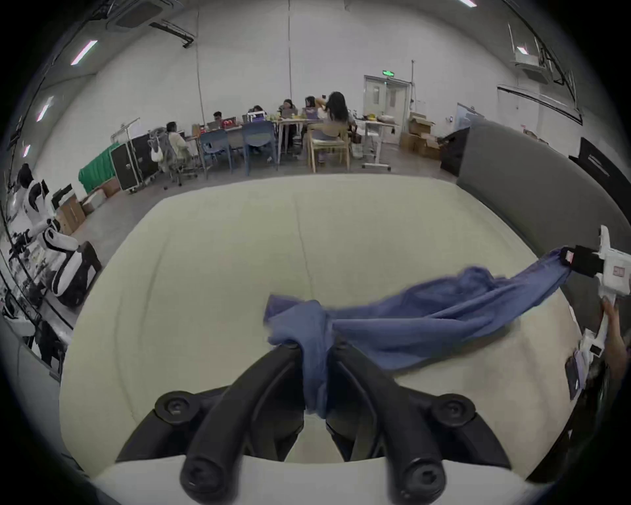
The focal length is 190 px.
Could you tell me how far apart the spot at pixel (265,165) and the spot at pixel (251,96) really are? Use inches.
115.3 in.
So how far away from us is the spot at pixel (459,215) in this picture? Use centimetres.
67.6 cm.
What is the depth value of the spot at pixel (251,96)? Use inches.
145.8 in.
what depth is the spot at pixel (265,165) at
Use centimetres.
299.1 cm.
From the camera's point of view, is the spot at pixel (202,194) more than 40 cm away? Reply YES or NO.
YES.
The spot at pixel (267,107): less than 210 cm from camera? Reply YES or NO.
NO.
